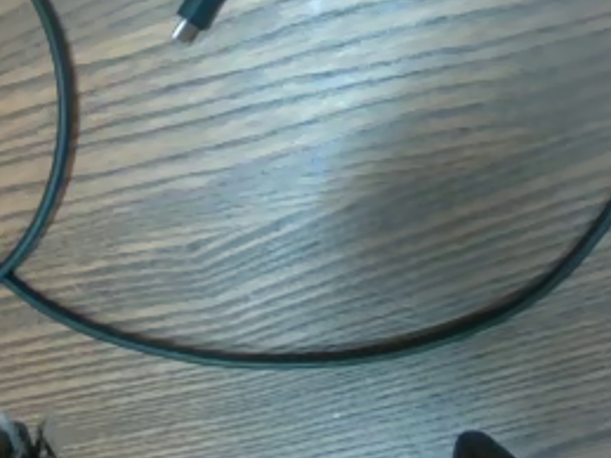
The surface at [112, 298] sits 0.265 m from the camera.
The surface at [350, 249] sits 0.251 m from the camera.
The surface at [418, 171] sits 0.243 m from the camera.
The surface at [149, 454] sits 0.274 m from the camera.
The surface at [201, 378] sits 0.266 m from the camera.
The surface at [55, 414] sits 0.276 m from the camera.
